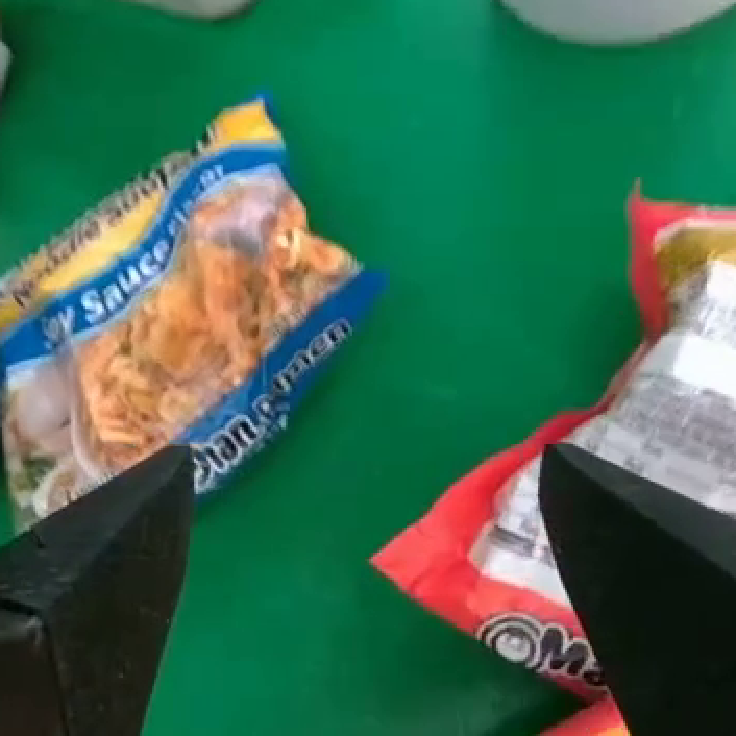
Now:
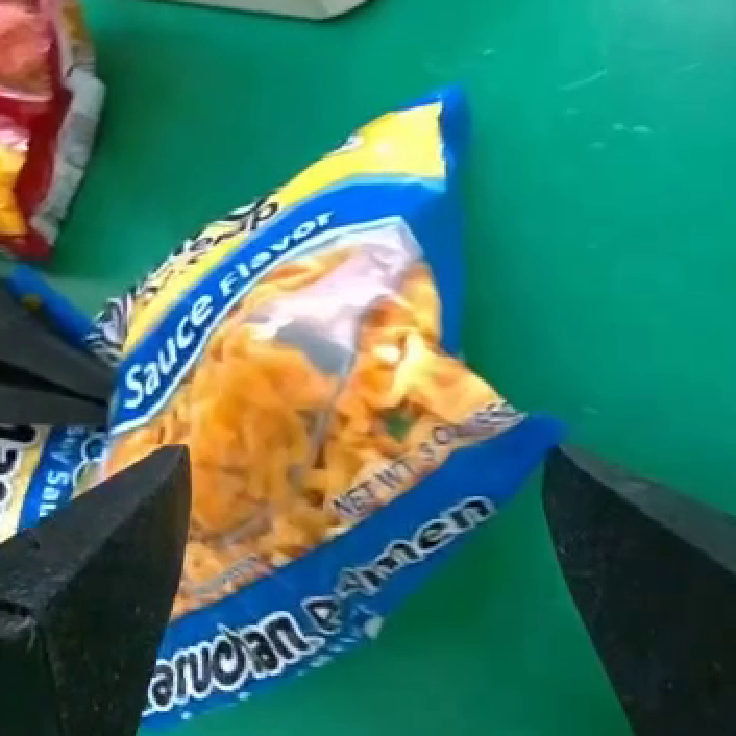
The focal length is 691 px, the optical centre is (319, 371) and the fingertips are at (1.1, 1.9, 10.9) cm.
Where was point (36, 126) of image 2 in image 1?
out of view
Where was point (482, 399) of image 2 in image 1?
[340, 258]
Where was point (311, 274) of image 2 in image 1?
[224, 204]
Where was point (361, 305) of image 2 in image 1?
[261, 215]
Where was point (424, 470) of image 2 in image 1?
[313, 305]
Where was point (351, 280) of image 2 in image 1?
[251, 204]
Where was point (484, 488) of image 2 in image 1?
[345, 315]
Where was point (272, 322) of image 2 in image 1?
[208, 234]
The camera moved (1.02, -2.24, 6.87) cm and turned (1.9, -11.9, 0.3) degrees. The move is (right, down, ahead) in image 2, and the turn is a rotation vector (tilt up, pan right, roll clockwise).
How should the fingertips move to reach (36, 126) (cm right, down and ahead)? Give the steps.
Match in image 1: out of view, so can't triangulate
Depth by eye ≈ 24.5 cm
Right of the camera = (x - centre x) * depth / focal length = (36 - 319) * 24.5 / 691 = -10.0 cm
Down from the camera = (y - centre y) * depth / focal length = (126 - 371) * 24.5 / 691 = -8.7 cm
Offset = (right, down, depth) - fingertips = (-10.0, -8.7, 24.5) - (1.1, 1.9, 10.9) = (-11.1, -10.6, 13.6) cm
Is that point where the fingertips would close? no
